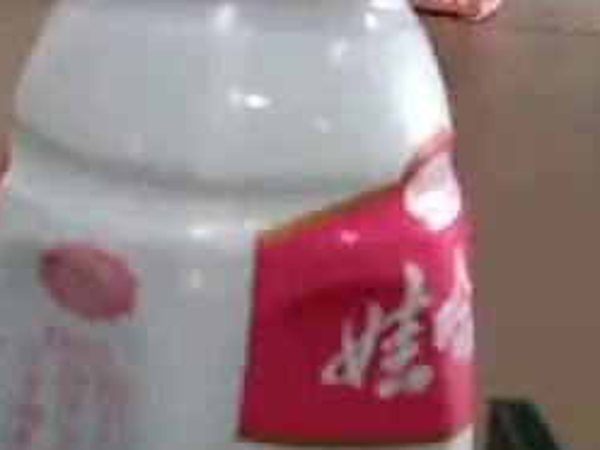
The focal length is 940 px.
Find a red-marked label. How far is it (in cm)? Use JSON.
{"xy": [364, 293], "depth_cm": 8.6}
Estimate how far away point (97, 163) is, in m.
0.086
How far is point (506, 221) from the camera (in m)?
0.541
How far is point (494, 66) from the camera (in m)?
0.997
